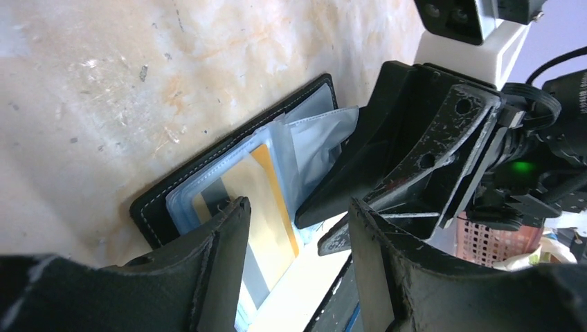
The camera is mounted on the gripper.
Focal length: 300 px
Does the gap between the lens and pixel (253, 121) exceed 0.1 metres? yes
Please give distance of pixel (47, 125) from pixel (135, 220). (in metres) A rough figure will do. 0.04 metres
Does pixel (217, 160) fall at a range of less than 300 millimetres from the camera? yes
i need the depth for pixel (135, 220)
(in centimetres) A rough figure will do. 12 centimetres
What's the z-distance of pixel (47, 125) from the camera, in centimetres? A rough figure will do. 9 centimetres
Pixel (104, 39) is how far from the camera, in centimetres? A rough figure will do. 10 centimetres
